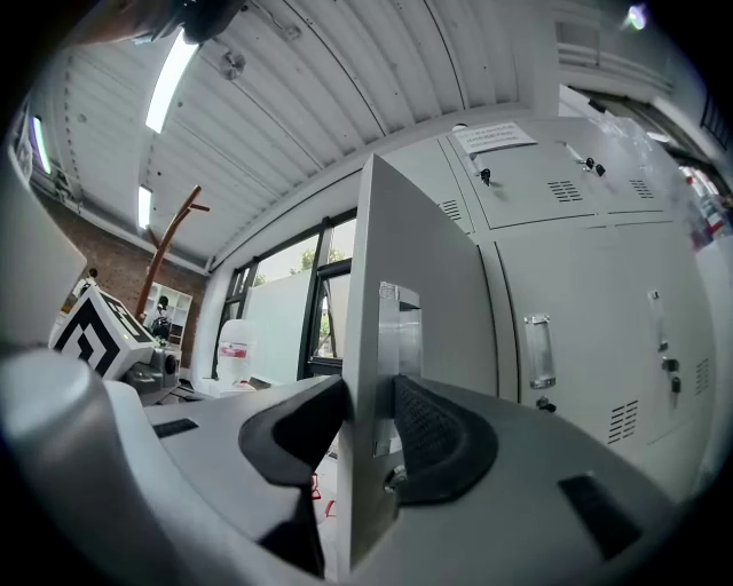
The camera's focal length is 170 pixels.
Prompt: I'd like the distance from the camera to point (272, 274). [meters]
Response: 2.24 m

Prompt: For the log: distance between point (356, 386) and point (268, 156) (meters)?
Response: 2.13 m

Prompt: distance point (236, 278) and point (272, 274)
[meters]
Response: 1.43 m

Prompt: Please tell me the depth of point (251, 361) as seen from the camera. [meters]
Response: 1.07 m

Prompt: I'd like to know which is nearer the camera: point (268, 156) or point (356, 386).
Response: point (356, 386)

